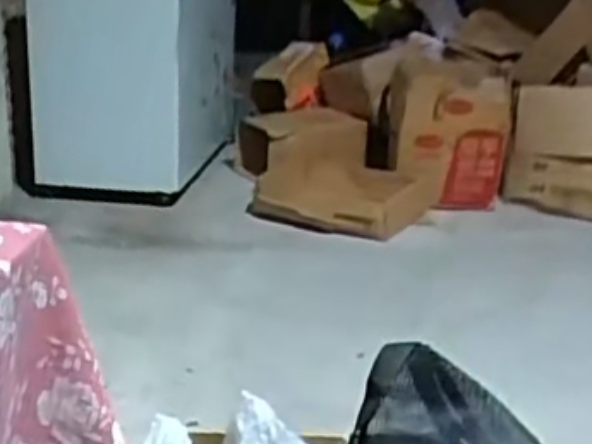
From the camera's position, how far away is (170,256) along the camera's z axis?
273.3 cm

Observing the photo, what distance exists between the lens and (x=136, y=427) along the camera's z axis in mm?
1932

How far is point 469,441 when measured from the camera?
87.5 centimetres

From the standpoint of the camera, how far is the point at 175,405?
211.1cm

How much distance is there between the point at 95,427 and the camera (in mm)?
841

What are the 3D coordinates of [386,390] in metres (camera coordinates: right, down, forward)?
(0.078, 0.147, 0.856)

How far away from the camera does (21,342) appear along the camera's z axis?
2.597 feet

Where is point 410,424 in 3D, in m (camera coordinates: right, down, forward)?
(0.100, 0.178, 0.866)

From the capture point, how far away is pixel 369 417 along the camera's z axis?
860 mm

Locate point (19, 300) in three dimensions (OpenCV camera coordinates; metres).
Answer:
(-0.222, 0.063, 0.764)

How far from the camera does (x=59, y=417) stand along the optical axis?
32.69 inches

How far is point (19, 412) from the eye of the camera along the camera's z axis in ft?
2.644
